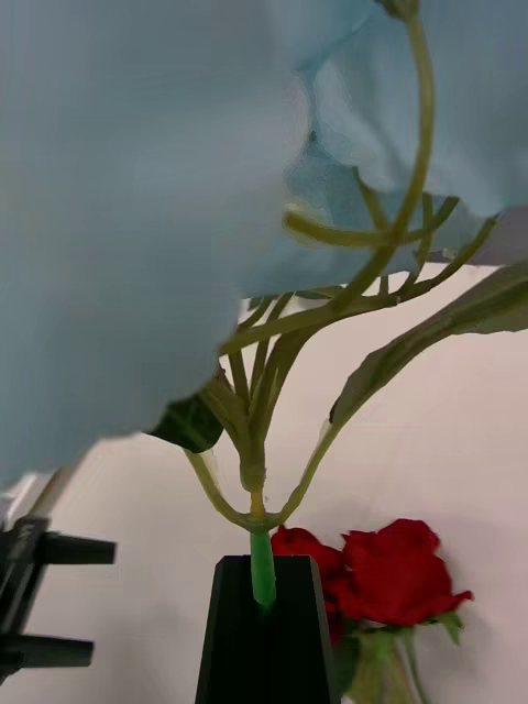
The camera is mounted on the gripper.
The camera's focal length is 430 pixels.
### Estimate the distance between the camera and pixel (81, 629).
460 millimetres.

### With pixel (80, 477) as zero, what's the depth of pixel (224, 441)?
-106 millimetres.

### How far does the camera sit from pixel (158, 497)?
494 millimetres.

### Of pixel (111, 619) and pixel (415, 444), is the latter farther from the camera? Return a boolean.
False

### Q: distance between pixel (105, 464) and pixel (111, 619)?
192 millimetres.

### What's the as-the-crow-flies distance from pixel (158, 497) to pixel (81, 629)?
156 millimetres.

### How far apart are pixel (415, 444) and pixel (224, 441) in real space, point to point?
211 millimetres.

